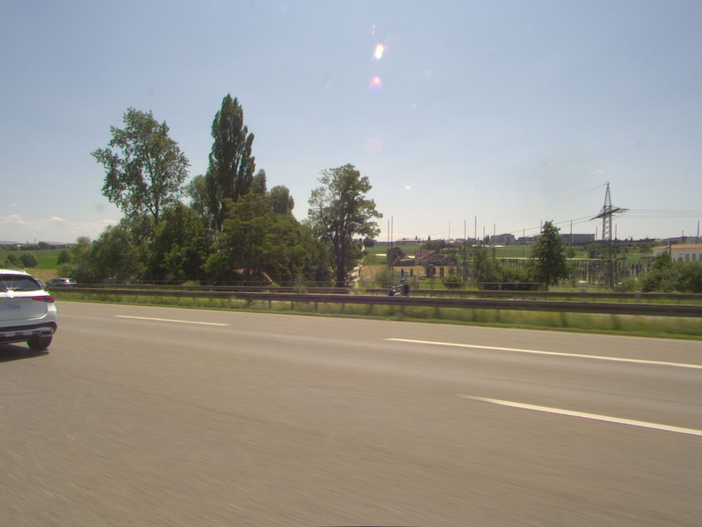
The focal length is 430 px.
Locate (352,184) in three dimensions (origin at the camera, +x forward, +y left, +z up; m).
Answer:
(55.87, -0.18, 9.76)

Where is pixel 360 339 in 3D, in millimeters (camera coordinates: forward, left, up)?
(10440, -230, -1776)

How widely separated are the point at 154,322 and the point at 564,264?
77203 mm

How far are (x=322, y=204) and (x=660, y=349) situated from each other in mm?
51455

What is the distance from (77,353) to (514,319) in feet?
37.3

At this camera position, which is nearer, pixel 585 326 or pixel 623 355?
pixel 623 355

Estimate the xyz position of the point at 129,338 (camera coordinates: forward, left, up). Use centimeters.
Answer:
(1077, 546, -179)

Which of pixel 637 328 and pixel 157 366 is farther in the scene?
pixel 637 328

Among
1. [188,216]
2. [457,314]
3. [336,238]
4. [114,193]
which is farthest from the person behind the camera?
[114,193]

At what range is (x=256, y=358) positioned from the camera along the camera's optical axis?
8092 millimetres

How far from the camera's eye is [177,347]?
9.32 meters

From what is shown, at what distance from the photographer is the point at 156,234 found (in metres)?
59.0

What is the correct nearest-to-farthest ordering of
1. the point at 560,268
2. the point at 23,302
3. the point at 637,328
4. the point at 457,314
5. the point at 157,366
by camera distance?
the point at 23,302 < the point at 157,366 < the point at 637,328 < the point at 457,314 < the point at 560,268

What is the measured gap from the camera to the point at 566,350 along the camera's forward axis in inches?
355

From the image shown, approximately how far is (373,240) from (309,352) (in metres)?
47.1

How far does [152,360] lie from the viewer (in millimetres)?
7932

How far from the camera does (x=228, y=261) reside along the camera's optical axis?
4476 cm

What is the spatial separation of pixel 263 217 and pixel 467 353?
43345 mm

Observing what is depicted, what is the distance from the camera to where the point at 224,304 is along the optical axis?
2038cm

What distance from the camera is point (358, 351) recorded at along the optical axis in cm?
871

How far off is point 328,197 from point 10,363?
48338 millimetres

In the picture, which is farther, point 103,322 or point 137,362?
point 103,322

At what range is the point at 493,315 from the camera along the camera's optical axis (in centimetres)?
1360
